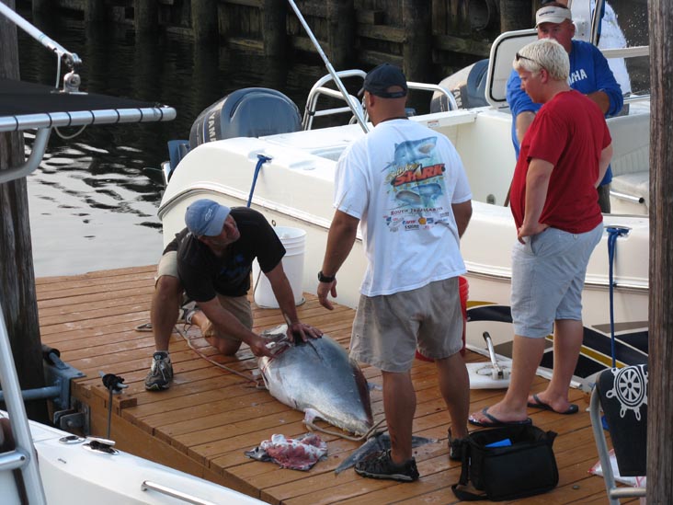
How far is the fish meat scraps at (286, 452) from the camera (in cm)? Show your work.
Edges: (245, 452), (327, 452)
Real span ≈ 33.6 cm
Span in the image = 327 − 245 = 82 px
Focal length ≈ 1870 px
Distance from the camera = focal length × real span ÷ span in the image = 1870 × 33.6 ÷ 82 = 766.2 cm
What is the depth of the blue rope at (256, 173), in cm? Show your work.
Edges: (268, 156), (246, 206)
Real span ≈ 33.4 cm
Span in the image = √((268 − 246)² + (206 − 156)²) = 55 px
Distance from the camera = focal length × real span ÷ span in the image = 1870 × 33.4 ÷ 55 = 1135.6 cm
